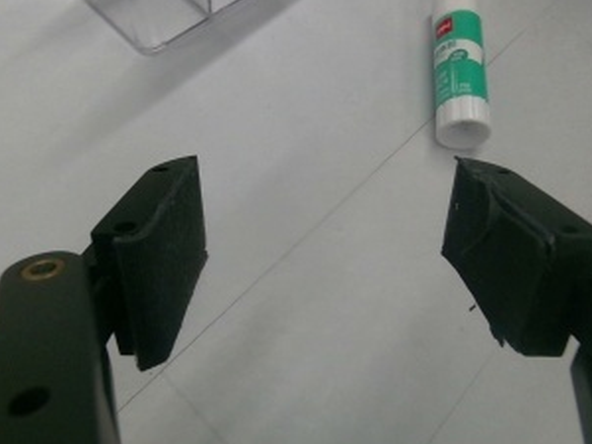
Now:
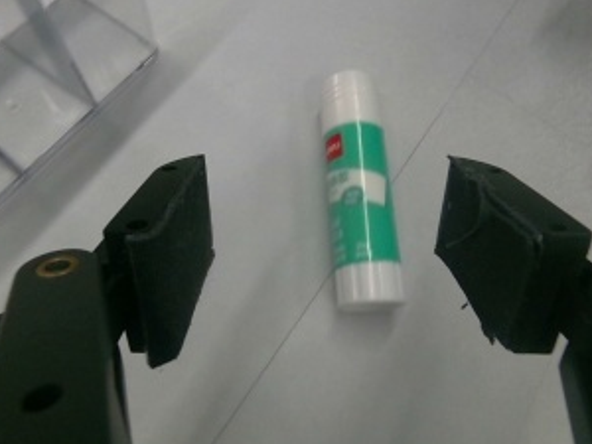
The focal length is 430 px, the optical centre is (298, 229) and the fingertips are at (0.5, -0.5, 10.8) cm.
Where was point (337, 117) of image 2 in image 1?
[447, 7]
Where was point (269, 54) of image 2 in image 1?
out of view
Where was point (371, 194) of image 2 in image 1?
[473, 55]
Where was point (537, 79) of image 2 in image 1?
out of view
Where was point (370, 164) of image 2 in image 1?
[473, 38]
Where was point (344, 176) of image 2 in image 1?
[452, 44]
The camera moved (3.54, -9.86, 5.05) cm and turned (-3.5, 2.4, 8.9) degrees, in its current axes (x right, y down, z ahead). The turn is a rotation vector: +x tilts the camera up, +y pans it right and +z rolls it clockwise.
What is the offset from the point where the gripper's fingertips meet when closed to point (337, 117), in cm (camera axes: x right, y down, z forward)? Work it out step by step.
Same point in image 1: (447, 7)
Lens distortion: small
Without the rotation = (447, 7) rotated by (3.5, -2.4, -8.9) degrees = (393, -44)
Disparity in y = -44 - 117 = -161 px
Pixels from centre = -44 - 229 = -273 px
Depth = (focal length * move down - pixels from centre * move ahead) / disparity = (430 * (-9.86) - (-273) * 5.05) / (-161) = (-4239.8 - (-1378.65)) / (-161) = -2861.15 / (-161) = 17.8 cm
Right of the camera = (x - centre x) * depth / focal length = (337 - 298) * 17.8 / 430 = 1.6 cm
Down from the camera = (y - centre y) * depth / focal length = (117 - 229) * 17.8 / 430 = -4.6 cm
Offset = (right, down, depth) - fingertips = (1.6, -4.6, 17.8) - (0.5, -0.5, 10.8) = (1.1, -4.1, 7.0) cm
Between the fingers? no
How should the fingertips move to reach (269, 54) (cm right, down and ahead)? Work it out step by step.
Same point in image 1: out of view, so can't triangulate
Depth by eye ~ 20.5 cm
Right of the camera = (x - centre x) * depth / focal length = (269 - 298) * 20.5 / 430 = -1.4 cm
Down from the camera = (y - centre y) * depth / focal length = (54 - 229) * 20.5 / 430 = -8.3 cm
Offset = (right, down, depth) - fingertips = (-1.4, -8.3, 20.5) - (0.5, -0.5, 10.8) = (-1.9, -7.8, 9.7) cm
Between the fingers? no
